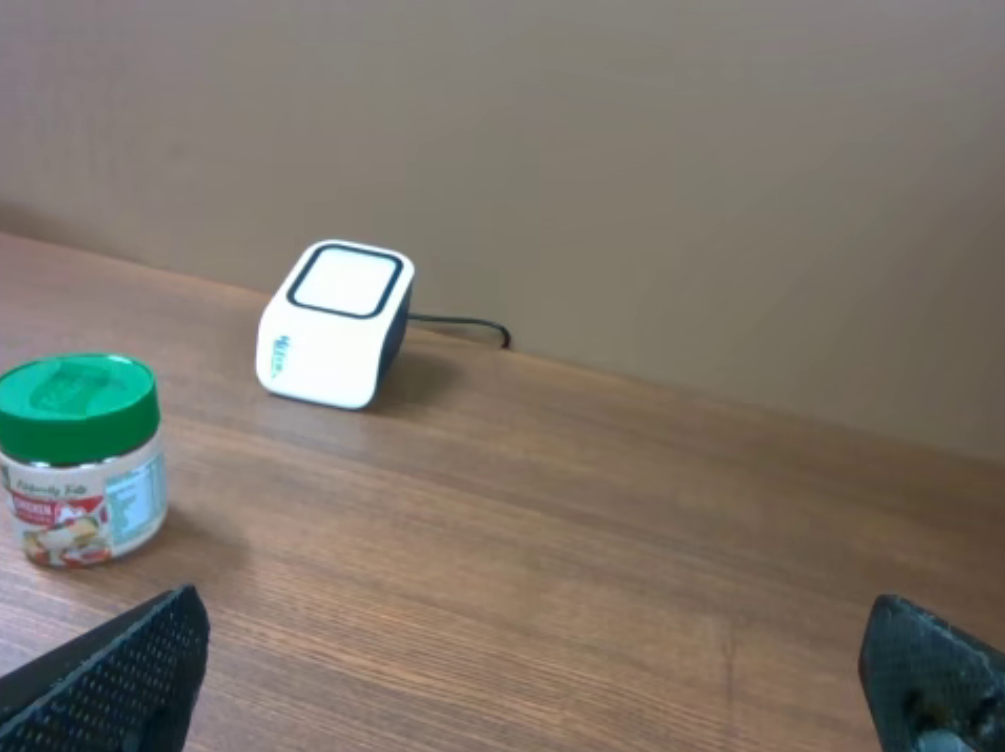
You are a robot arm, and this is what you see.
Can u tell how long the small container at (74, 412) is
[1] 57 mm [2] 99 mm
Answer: 2
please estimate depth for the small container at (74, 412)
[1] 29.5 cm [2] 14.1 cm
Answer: 1
